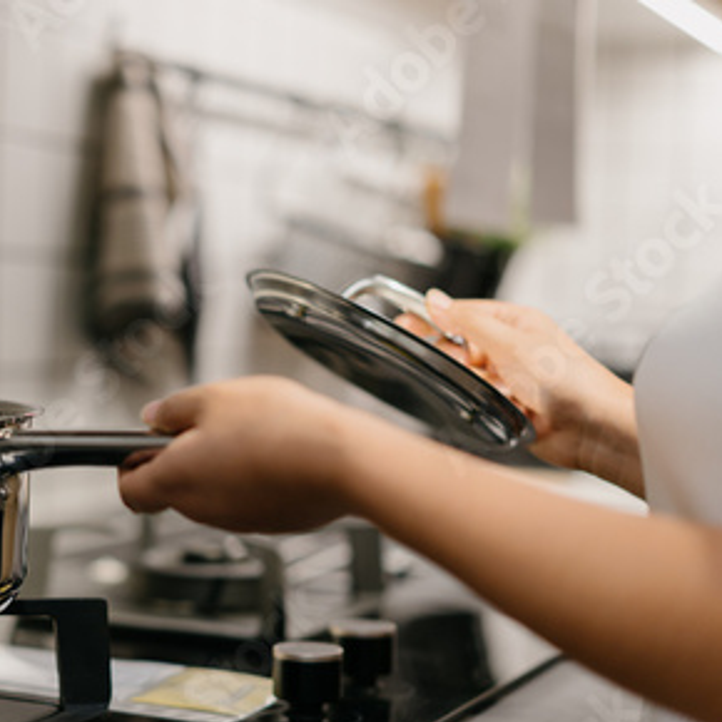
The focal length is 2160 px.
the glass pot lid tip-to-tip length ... 17.4 centimetres
